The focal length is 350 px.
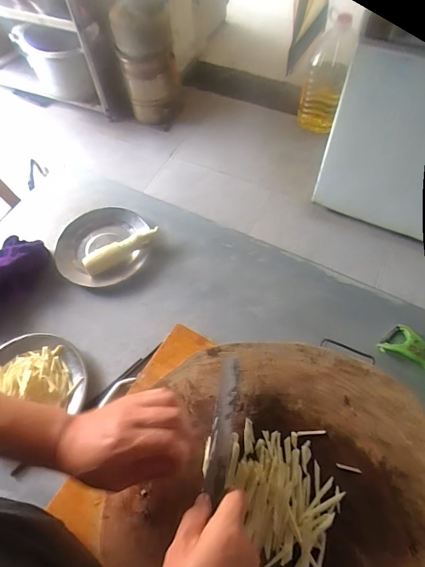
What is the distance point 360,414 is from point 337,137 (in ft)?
3.427

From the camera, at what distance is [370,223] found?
1.448 meters

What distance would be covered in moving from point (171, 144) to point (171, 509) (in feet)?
5.506

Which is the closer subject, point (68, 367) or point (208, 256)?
point (68, 367)

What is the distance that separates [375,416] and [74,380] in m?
0.442

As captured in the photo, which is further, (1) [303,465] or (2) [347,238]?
(2) [347,238]

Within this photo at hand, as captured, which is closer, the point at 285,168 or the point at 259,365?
the point at 259,365

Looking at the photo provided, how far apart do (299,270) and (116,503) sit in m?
0.452

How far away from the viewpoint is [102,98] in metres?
1.677

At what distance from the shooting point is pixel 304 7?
4.601 ft

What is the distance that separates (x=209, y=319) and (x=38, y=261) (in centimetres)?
33.1

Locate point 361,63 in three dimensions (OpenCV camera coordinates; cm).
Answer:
(40.2, -59.1, 93.5)

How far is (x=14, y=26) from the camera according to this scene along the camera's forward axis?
1.496 metres

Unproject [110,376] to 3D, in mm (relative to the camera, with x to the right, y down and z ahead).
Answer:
(-168, 154, 573)

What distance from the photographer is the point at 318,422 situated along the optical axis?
1.392ft

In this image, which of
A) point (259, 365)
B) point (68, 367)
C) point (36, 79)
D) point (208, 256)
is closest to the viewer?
point (259, 365)

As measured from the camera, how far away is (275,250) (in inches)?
26.08

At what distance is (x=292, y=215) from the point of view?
152.8 centimetres

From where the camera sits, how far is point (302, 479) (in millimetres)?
393

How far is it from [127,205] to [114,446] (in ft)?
1.703

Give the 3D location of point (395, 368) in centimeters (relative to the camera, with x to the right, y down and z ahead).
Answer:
(28.4, 13.3, 54.0)

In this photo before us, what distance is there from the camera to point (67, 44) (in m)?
1.454

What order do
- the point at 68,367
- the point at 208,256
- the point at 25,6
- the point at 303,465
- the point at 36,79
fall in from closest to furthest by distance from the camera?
the point at 303,465, the point at 68,367, the point at 208,256, the point at 25,6, the point at 36,79
